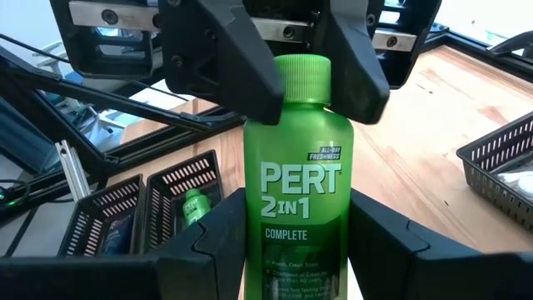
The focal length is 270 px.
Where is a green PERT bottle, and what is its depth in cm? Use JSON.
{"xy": [298, 150], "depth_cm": 8.2}
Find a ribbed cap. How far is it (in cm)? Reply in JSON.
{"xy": [304, 69], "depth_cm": 8.4}
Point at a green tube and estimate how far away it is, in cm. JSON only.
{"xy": [196, 207], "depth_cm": 36.9}
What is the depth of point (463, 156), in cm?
28.5
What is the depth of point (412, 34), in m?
0.153
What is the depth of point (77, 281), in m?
0.034
